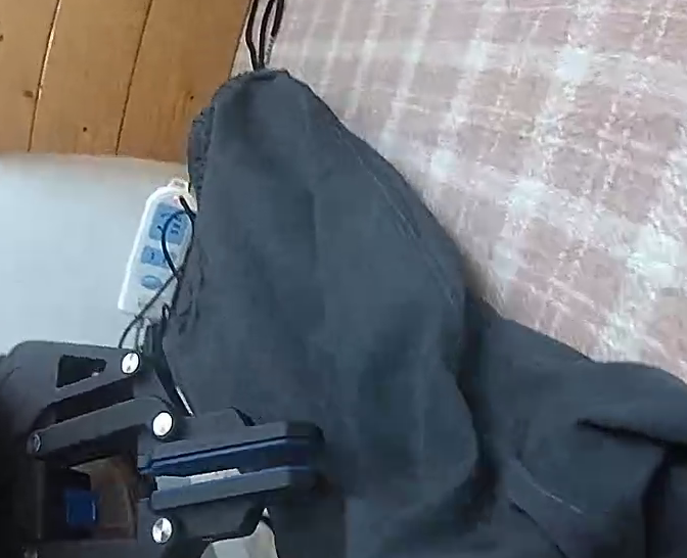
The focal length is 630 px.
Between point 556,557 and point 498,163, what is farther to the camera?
point 498,163

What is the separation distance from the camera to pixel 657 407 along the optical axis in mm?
91

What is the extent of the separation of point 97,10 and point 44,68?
69 millimetres

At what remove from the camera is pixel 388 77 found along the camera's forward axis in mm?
231

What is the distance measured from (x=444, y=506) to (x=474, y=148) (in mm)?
99

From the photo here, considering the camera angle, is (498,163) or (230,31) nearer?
(498,163)

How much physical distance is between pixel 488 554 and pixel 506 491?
0.02m

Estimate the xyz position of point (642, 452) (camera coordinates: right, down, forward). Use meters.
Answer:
(0.049, 0.027, 0.092)

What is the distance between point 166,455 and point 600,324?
11.2 cm

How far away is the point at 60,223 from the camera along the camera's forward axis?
0.62 meters

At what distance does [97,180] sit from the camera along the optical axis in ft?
2.04

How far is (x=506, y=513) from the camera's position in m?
0.11

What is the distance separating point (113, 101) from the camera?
1.811 feet

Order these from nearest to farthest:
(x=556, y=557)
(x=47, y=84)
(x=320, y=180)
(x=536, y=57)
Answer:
(x=556, y=557), (x=536, y=57), (x=320, y=180), (x=47, y=84)

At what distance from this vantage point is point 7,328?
647 millimetres

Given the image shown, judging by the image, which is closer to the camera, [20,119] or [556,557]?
[556,557]

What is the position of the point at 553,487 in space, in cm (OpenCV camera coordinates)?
(3.7, 3.7, 10.3)

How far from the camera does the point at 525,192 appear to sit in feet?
0.49

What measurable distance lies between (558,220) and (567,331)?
0.086 feet

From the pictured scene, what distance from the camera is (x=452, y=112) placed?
18.5 cm

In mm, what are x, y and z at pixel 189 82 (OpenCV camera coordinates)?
(-148, -186, 556)

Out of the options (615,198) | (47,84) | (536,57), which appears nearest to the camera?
(615,198)

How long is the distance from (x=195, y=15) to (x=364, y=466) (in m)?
0.51
